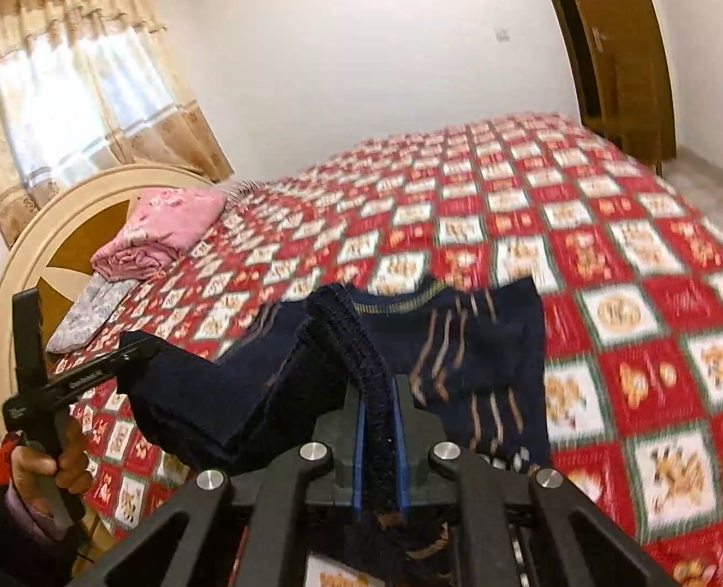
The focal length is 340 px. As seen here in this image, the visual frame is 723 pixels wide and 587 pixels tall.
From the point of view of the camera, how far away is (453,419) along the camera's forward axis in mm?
267

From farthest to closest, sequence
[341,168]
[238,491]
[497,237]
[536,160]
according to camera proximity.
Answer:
[341,168] → [536,160] → [497,237] → [238,491]

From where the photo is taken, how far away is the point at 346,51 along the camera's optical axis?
179.3 cm

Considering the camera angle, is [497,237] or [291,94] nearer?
[497,237]

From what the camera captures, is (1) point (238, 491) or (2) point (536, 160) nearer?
(1) point (238, 491)

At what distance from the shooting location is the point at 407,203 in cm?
71.5

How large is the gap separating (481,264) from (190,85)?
2348 millimetres

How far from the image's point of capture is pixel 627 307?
0.286 metres

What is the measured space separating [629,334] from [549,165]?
53.6 centimetres

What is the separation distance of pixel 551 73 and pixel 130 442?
8.768ft

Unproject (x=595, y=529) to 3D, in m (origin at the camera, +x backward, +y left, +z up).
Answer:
(-0.043, -0.048, -0.049)

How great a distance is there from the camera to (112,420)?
1.560 ft

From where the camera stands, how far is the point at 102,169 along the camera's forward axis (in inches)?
48.89

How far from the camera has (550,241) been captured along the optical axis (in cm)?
43.3

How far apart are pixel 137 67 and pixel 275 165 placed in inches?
49.53

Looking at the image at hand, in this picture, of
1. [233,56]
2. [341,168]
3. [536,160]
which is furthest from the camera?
[233,56]

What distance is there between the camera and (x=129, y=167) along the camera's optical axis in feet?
4.411

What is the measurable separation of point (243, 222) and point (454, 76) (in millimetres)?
1667

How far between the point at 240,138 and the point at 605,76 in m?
2.516

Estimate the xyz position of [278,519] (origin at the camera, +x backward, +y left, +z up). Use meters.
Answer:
(-0.055, 0.017, -0.045)

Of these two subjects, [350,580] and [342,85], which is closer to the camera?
[350,580]

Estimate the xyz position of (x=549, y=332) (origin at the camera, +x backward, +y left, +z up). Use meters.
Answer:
(-0.315, -0.199, -0.041)

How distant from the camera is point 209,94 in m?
1.923
